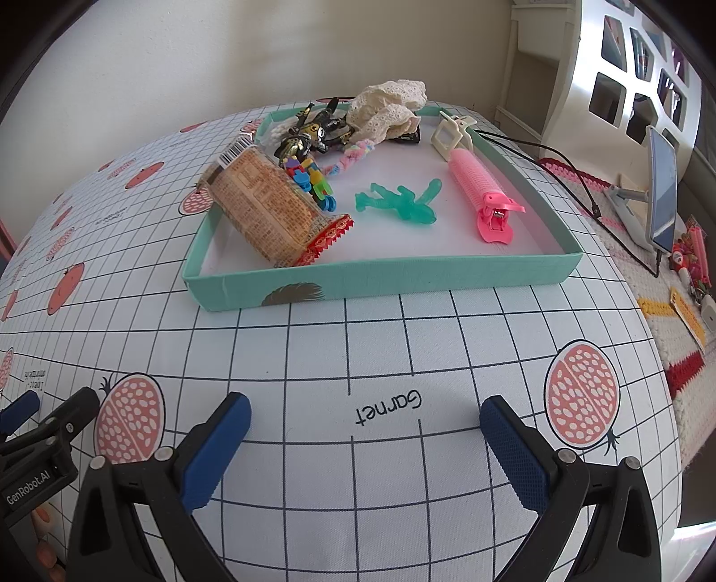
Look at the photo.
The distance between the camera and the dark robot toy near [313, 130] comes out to 204 millimetres.
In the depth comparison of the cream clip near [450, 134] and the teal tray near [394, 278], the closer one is the teal tray.
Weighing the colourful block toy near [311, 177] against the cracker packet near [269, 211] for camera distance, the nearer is the cracker packet.
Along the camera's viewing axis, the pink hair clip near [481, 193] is 166 millimetres out.
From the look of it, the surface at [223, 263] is 158 millimetres from the camera.
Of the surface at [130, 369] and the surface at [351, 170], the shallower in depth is the surface at [130, 369].
